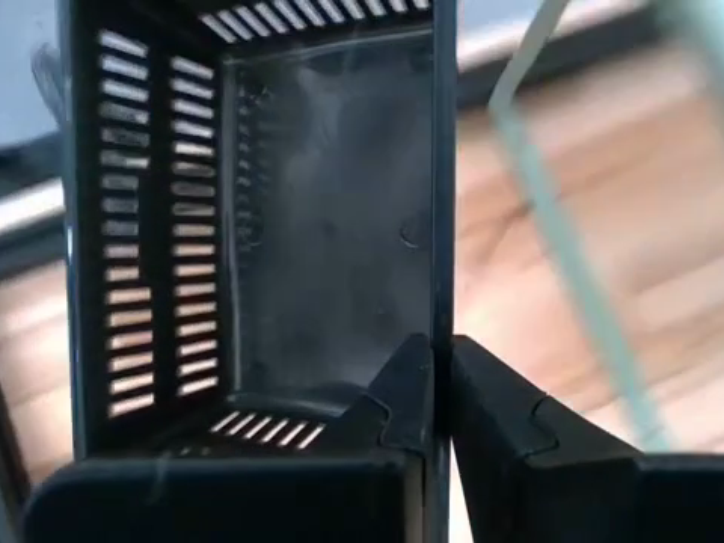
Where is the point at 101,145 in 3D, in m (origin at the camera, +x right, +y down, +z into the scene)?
(-0.070, -0.034, 0.137)

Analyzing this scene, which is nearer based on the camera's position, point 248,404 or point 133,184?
point 133,184

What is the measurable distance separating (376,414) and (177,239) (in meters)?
0.112

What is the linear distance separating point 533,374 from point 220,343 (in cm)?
16.9

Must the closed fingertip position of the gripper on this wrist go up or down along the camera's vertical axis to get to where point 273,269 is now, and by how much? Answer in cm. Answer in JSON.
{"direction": "up", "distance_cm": 2.1}

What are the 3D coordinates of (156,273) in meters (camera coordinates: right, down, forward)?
(-0.062, 0.001, 0.152)

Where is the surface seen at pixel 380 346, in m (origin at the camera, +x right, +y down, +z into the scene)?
(0.006, 0.024, 0.158)

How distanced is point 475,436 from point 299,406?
0.101m

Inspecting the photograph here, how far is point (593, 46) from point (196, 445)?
0.956 ft

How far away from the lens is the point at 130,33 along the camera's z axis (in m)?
0.145

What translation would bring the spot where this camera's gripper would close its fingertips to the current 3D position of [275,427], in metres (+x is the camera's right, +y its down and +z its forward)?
(-0.046, 0.030, 0.051)

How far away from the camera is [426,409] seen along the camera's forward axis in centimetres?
7.1

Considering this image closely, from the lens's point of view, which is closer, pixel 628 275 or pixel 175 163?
pixel 175 163

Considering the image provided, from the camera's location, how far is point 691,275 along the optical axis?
0.877 ft

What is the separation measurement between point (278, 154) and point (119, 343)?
0.076m

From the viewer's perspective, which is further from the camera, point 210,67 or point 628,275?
point 628,275

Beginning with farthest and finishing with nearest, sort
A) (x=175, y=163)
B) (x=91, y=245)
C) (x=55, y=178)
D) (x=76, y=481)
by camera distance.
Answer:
(x=55, y=178) → (x=175, y=163) → (x=91, y=245) → (x=76, y=481)

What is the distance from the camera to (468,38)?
0.281 metres

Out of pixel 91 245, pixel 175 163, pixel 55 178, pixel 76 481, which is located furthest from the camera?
pixel 55 178

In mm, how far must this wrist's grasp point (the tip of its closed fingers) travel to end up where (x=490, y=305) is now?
166

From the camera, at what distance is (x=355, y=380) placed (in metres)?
0.162

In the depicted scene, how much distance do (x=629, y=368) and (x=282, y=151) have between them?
0.219 m

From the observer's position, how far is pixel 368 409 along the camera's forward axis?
71mm

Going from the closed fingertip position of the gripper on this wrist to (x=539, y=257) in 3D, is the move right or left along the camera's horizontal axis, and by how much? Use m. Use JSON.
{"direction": "right", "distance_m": 0.082}

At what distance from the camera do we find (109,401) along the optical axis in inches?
5.38

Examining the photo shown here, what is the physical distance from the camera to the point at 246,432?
0.514 ft

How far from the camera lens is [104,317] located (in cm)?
13.7
